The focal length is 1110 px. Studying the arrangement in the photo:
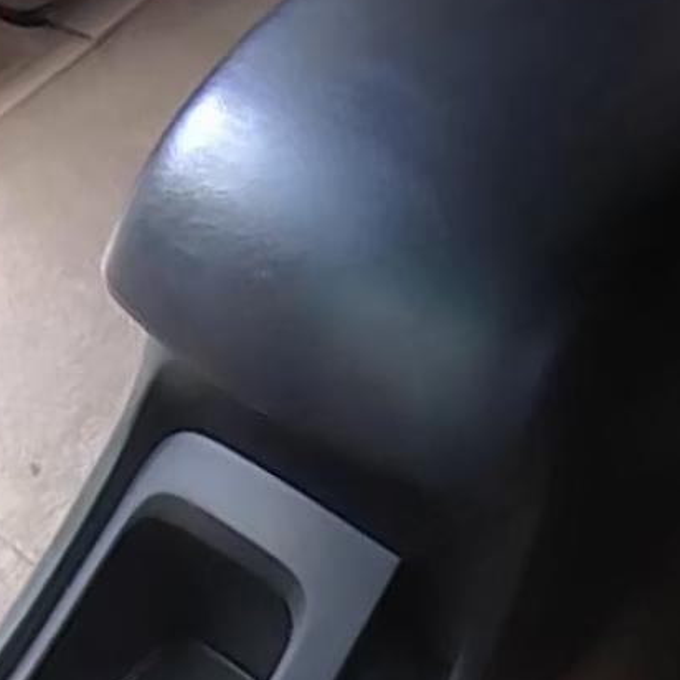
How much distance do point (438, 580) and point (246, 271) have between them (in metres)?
0.124

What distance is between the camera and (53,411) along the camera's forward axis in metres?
0.844

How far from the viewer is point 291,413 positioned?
36.9cm

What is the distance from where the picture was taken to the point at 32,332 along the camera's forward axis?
89.7 cm

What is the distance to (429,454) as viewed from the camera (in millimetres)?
363

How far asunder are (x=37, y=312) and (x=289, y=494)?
0.536 meters

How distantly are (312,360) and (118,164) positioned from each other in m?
0.672

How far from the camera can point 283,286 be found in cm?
37.4

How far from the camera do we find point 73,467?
803mm

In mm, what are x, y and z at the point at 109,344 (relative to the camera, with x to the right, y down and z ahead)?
(-185, 4, 888)

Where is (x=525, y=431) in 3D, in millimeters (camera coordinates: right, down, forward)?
(60, 30, 363)

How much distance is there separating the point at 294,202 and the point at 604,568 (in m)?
0.266

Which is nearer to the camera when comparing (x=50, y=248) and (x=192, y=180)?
(x=192, y=180)

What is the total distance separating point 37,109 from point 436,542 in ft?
2.461

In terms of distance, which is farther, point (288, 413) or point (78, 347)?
point (78, 347)

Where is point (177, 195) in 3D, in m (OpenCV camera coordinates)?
(-0.057, -0.050, 0.394)

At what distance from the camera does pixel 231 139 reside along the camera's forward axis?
0.390m

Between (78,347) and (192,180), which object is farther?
(78,347)

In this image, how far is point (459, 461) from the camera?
0.364 meters

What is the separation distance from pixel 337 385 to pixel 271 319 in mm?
32

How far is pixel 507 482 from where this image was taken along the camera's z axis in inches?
14.39
